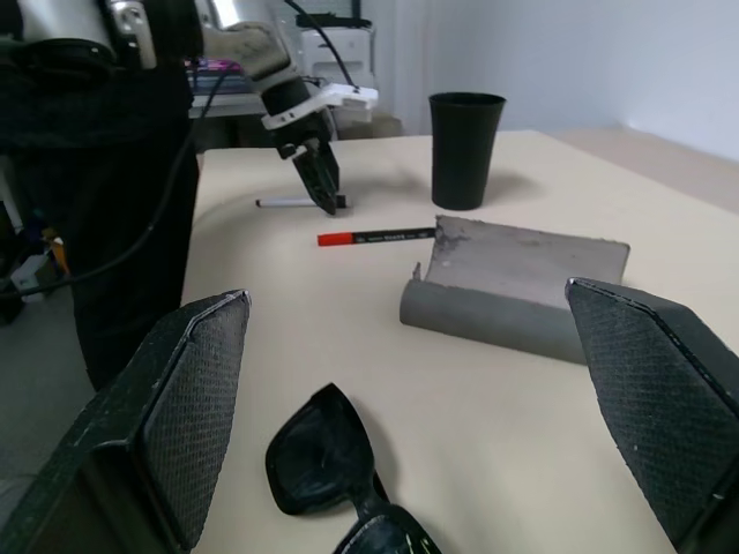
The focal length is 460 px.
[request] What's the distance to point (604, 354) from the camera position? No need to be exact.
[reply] 9 cm
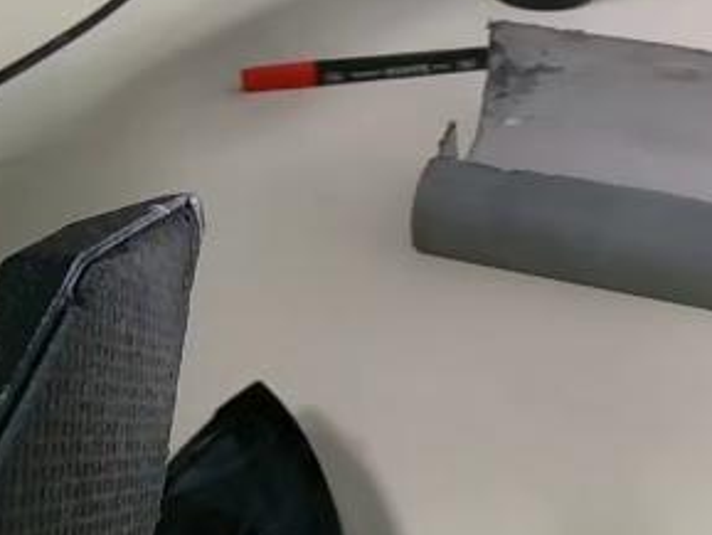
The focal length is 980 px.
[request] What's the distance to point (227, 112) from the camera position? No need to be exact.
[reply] 43 cm
